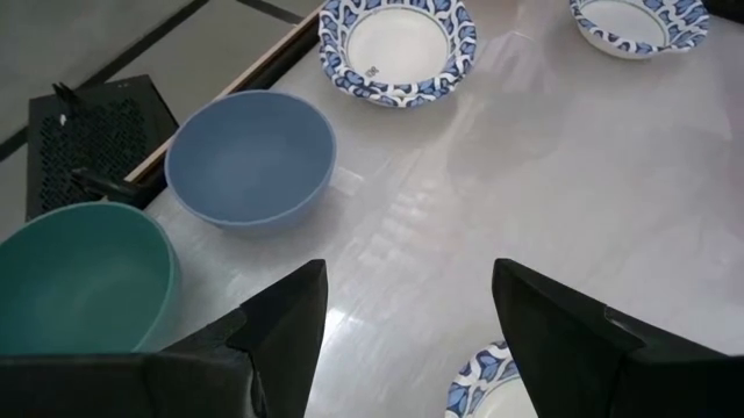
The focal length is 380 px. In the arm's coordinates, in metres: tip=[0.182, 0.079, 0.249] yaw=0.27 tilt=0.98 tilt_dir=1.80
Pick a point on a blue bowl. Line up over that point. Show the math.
Blue bowl: pixel (251, 152)
Where the gripper would land: (372, 409)
Error right in the image ≈ -0.135 m
Error up in the image ≈ 0.241 m
Image right, in the arm's axes = (cos(yaw), sin(yaw)) = (cos(0.27), sin(0.27)) = (0.964, 0.267)
Image up, in the arm's axes = (-sin(yaw), cos(yaw)) = (-0.267, 0.964)
Move = error right · image right + error up · image up = -0.135 · (0.964, 0.267) + 0.241 · (-0.267, 0.964) = (-0.194, 0.196) m
Goal = tip + move = (0.182, 0.079) + (-0.194, 0.196) = (-0.012, 0.275) m
Distance to move = √((-0.194)² + 0.196²) = 0.276 m
Lined up already (within 0.02 m)? 0.276 ≥ 0.02, so no
